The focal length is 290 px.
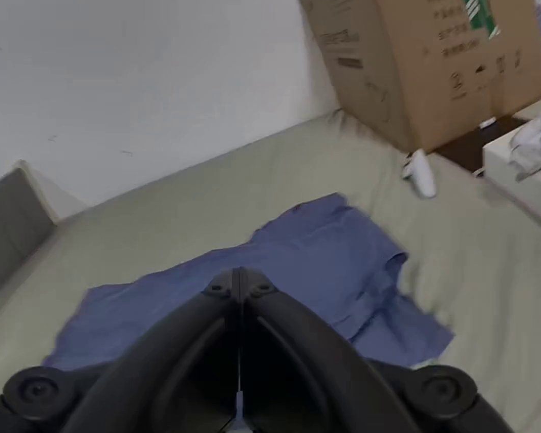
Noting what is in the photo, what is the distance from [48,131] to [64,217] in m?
0.47

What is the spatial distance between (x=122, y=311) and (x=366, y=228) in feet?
1.67

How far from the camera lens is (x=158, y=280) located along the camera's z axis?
1.949ft

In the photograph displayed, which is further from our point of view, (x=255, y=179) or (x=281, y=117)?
(x=281, y=117)

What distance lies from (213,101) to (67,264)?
0.86m

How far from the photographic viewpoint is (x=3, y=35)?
2.563ft

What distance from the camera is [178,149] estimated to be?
46.30 inches

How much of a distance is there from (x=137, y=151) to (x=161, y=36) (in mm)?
513

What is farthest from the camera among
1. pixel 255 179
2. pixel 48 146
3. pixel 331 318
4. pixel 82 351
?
pixel 48 146

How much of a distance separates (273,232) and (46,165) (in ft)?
4.17

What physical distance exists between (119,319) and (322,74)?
109.5 centimetres

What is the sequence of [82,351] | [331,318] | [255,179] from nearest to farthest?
[331,318] < [82,351] < [255,179]

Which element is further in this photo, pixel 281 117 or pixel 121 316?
pixel 281 117

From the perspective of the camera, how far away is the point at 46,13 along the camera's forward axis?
0.78 m

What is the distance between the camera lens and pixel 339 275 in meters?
0.45

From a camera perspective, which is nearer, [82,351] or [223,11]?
[82,351]

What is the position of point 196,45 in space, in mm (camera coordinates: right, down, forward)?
(-285, -661, 969)

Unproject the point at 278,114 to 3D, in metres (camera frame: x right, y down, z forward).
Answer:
(0.036, -0.416, 1.142)

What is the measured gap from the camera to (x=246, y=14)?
928 millimetres

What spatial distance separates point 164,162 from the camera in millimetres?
1197

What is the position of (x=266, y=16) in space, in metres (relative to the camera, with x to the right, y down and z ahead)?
(0.003, -0.767, 0.938)

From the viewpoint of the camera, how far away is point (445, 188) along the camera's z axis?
0.50 metres

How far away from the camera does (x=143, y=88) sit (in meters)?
1.03
